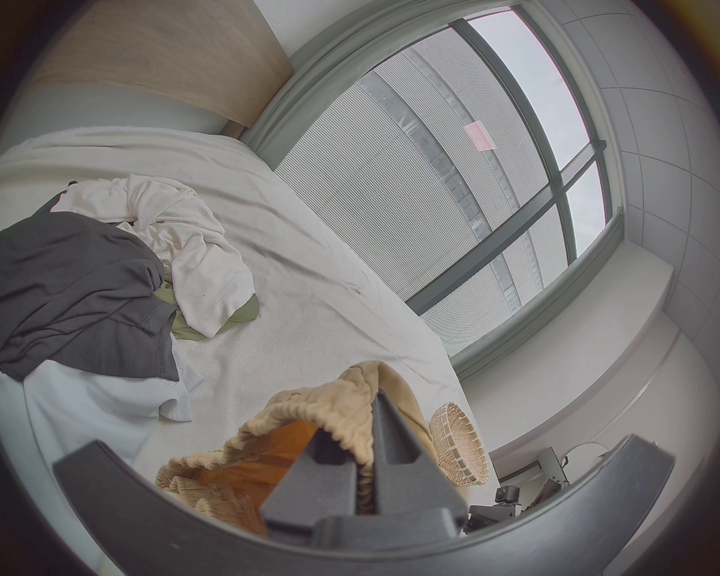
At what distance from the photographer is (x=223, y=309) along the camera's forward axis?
23.5cm

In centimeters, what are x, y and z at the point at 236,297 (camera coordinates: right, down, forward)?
(-18.4, 1.5, 26.1)

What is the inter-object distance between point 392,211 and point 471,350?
1374 millimetres

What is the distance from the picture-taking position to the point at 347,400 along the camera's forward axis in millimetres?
60

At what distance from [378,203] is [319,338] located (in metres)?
0.997

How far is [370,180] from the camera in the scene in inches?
42.12

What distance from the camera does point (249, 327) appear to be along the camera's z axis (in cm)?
28.1

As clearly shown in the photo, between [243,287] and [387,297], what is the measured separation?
845 millimetres

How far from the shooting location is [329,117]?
34.38 inches

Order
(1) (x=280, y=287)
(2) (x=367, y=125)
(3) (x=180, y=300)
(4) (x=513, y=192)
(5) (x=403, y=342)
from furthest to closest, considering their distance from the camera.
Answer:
(4) (x=513, y=192) → (2) (x=367, y=125) → (5) (x=403, y=342) → (1) (x=280, y=287) → (3) (x=180, y=300)

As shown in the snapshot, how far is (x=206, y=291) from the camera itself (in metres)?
0.217

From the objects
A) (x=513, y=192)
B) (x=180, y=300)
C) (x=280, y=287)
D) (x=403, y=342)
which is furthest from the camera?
(x=513, y=192)

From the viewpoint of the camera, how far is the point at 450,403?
1.691 feet

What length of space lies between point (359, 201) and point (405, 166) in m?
0.359

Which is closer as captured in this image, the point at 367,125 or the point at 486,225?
the point at 367,125

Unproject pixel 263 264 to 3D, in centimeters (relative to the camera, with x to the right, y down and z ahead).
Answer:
(-21.0, -5.2, 39.6)

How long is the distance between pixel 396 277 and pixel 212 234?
1248 millimetres

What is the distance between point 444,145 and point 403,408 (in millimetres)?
1395

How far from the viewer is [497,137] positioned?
922 millimetres

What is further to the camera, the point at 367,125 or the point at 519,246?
the point at 519,246

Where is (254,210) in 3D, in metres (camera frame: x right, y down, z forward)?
(-0.305, -0.225, 0.497)

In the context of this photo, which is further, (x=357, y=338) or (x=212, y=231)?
(x=357, y=338)

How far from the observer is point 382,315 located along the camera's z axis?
78.7 centimetres
